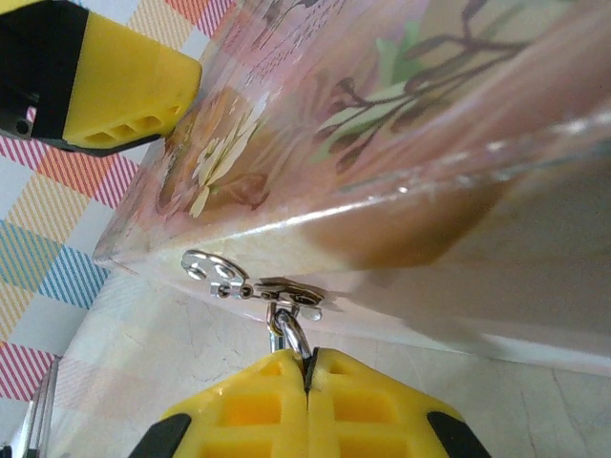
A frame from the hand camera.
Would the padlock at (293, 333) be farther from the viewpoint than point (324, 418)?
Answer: yes
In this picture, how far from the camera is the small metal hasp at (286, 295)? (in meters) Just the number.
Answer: 0.098
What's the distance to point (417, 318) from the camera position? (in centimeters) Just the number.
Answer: 8.6
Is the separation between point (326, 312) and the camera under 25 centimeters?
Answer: yes
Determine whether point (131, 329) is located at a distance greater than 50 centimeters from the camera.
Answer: no
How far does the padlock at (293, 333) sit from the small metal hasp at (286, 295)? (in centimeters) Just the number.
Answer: 1.0
